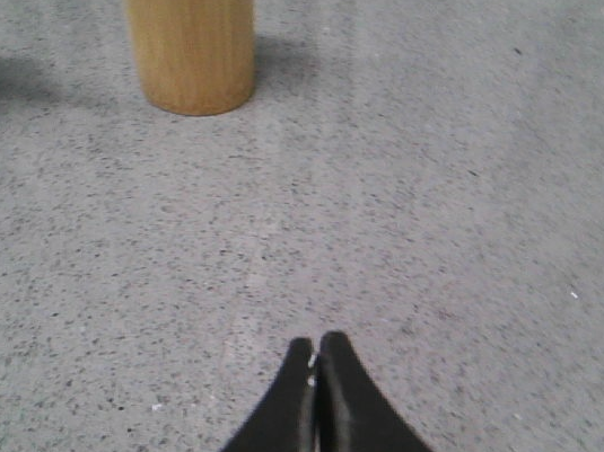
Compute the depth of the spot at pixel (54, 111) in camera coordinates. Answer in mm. 365 mm
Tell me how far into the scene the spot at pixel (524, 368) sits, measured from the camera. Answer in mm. 259 mm
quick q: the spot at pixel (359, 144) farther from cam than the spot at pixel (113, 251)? yes
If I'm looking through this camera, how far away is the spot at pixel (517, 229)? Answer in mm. 322 mm
